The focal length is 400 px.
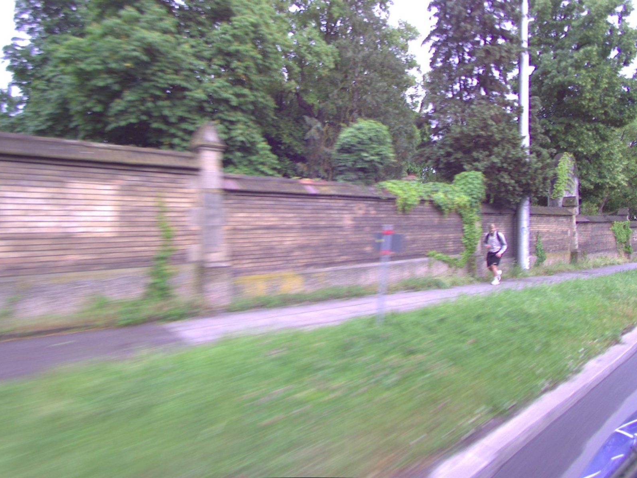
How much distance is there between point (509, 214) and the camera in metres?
14.1

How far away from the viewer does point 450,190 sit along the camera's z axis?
38.1 ft

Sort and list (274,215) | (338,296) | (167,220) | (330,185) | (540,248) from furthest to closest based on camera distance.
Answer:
(540,248) > (330,185) > (338,296) > (274,215) > (167,220)

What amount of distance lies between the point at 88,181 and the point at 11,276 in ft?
5.19

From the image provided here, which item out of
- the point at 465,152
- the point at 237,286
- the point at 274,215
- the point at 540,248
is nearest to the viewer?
the point at 237,286

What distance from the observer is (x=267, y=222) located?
7752 millimetres

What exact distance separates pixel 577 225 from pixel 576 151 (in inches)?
175

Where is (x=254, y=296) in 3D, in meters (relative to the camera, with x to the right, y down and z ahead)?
(-1.19, 1.02, 7.30)

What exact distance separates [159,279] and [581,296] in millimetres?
8065

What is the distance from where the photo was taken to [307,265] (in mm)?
8408

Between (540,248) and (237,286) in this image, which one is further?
(540,248)

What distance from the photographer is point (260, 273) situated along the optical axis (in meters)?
7.65

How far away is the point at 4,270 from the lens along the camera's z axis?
515cm

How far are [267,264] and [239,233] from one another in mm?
847

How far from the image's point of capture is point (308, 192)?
27.1ft

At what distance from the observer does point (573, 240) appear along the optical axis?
1805 cm

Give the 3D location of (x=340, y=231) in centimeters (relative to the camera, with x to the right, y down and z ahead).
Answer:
(50, -16, 900)

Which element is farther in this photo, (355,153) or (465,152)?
(465,152)

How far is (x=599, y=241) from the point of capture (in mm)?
20411

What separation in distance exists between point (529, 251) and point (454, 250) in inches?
156

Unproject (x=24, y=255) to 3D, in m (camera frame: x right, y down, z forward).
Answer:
(-3.99, 0.21, 5.27)

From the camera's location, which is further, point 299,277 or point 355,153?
point 355,153

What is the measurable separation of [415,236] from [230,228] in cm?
549
